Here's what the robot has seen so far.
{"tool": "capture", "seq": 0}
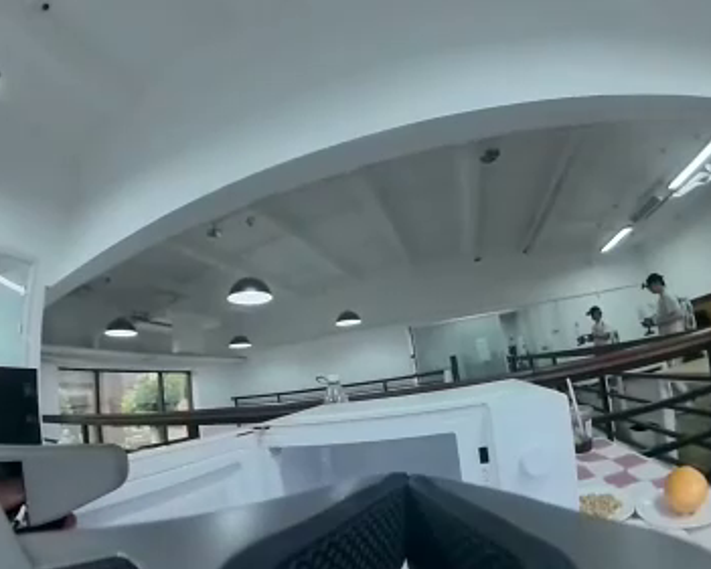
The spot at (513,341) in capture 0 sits 3.6 metres from the camera.
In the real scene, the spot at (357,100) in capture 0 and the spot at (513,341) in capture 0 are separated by 3.4 metres, point to point.
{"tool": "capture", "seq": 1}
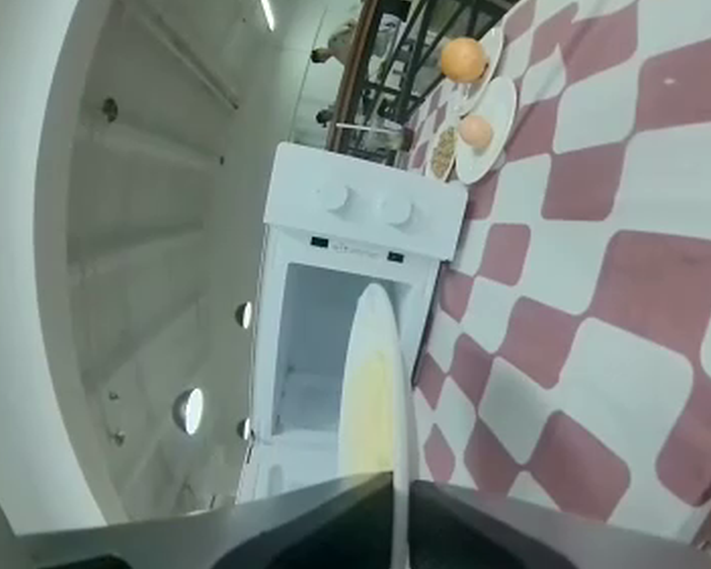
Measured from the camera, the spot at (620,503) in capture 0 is 0.3 metres away.
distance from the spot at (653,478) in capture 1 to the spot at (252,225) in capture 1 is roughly 4.8 metres
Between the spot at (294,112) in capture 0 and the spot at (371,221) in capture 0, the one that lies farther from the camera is the spot at (371,221) in capture 0.
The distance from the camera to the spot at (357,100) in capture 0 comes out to 1.4 metres.
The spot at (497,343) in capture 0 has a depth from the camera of 3.7 metres.
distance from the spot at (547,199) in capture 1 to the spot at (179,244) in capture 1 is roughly 4.2 metres
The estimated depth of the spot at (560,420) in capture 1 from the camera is 0.2 metres.
